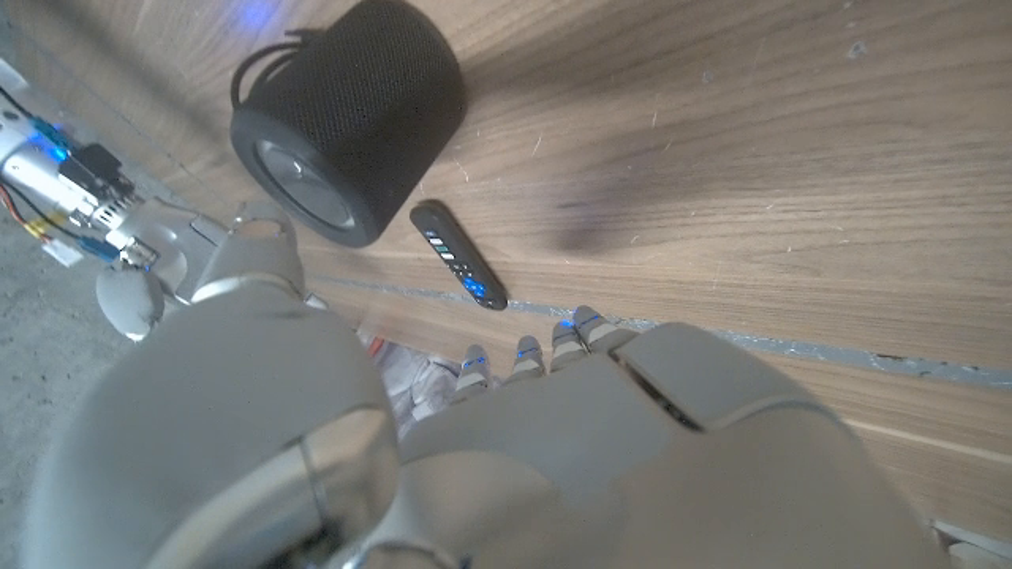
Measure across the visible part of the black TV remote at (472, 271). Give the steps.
True span ~ 13.2 cm
Endpoints: (420, 202), (502, 309)
Span in the image = sqrt((502 - 420)**2 + (309 - 202)**2) = 135 px
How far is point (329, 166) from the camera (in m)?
0.155
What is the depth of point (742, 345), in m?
0.273
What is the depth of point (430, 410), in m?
0.721
